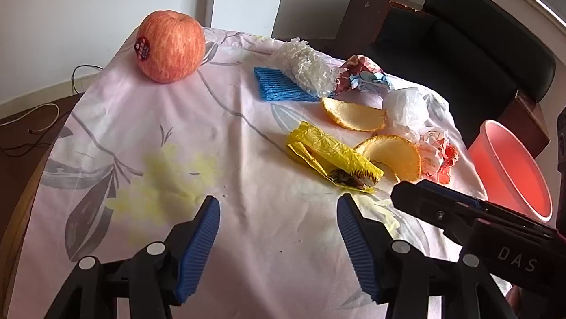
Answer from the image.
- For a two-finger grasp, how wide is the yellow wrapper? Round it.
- 0.03 m.
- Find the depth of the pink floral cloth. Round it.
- 0.13 m.
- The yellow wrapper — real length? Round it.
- 0.09 m.
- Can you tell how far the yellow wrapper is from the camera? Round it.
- 0.22 m.
